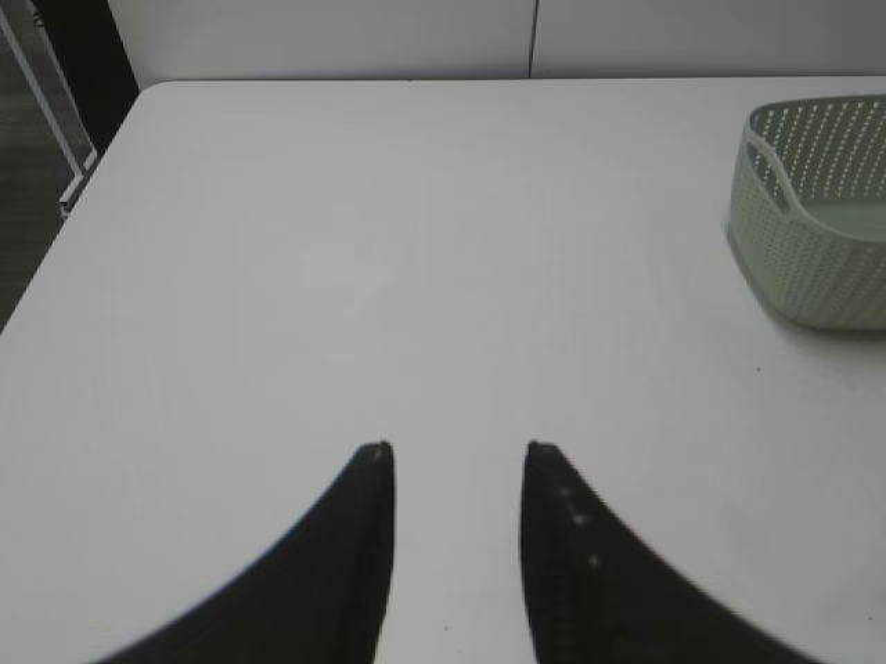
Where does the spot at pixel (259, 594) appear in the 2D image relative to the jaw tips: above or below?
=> below
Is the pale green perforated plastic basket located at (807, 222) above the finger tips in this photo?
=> yes
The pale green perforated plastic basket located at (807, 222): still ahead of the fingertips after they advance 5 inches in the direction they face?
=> yes
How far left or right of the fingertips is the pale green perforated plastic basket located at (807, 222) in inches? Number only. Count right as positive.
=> 7.9
